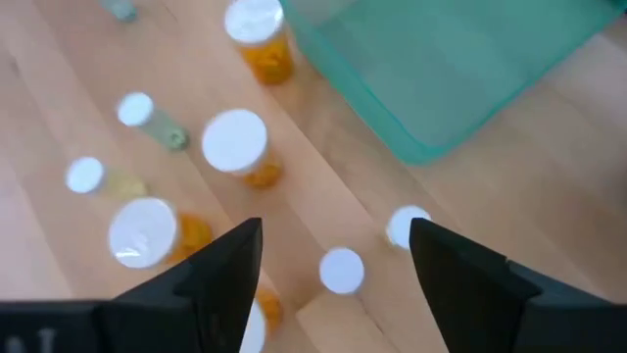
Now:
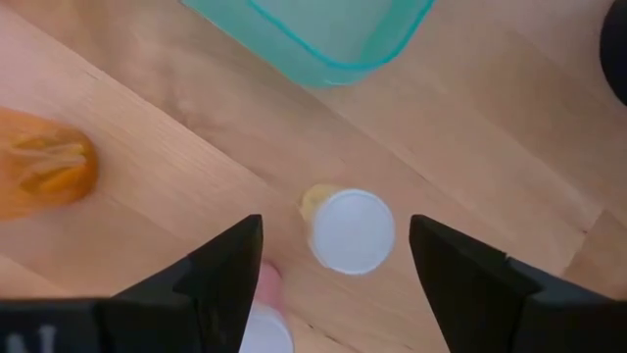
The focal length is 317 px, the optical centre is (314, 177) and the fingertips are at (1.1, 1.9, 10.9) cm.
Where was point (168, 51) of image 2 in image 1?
[334, 127]
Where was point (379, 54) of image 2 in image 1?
[447, 141]
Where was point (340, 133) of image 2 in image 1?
[418, 195]
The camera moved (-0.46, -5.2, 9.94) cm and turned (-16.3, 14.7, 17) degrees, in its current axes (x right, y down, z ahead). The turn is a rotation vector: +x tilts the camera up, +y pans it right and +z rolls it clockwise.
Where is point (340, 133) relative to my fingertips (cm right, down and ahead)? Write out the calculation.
In image 1: (418, 195)
Lens distortion: small
Corrected for the turn = (418, 195) rotated by (16.3, -14.7, -17) degrees = (323, 86)
Shift in y = 86 - 133 = -47 px
Pixels from centre = 86 - 177 = -91 px
Depth = (focal length * move down - pixels from centre * move ahead) / shift = (317 * (-5.2) - (-91) * 9.94) / (-47) = (-1648.4 - (-904.54)) / (-47) = -743.86 / (-47) = 15.8 cm
Right of the camera = (x - centre x) * depth / focal length = (340 - 314) * 15.8 / 317 = 1.3 cm
Down from the camera = (y - centre y) * depth / focal length = (133 - 177) * 15.8 / 317 = -2.2 cm
Offset = (right, down, depth) - fingertips = (1.3, -2.2, 15.8) - (1.1, 1.9, 10.9) = (0.2, -4.1, 4.9) cm
Would the fingertips close on that exact spot? no
